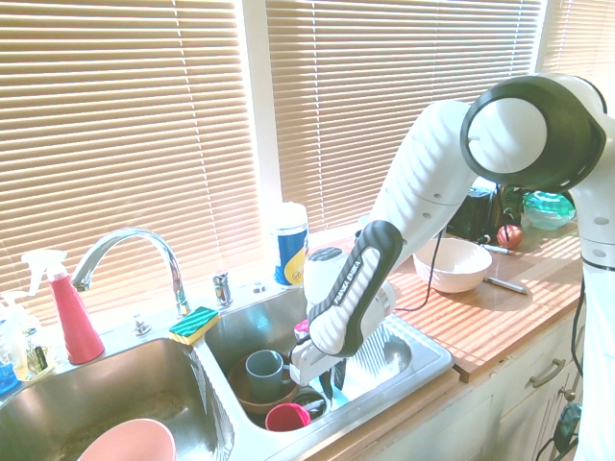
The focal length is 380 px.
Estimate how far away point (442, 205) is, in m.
0.495
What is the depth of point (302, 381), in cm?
73.5
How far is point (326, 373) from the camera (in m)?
0.789
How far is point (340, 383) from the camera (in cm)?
83.1
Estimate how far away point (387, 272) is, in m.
0.530
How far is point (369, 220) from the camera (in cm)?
53.7
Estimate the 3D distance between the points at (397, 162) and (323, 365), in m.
0.449
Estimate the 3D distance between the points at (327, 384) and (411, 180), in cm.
50.8
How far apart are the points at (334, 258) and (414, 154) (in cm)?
26.4
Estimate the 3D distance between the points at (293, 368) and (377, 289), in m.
0.293
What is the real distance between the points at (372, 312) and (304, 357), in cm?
18.5
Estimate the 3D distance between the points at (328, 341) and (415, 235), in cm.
21.5
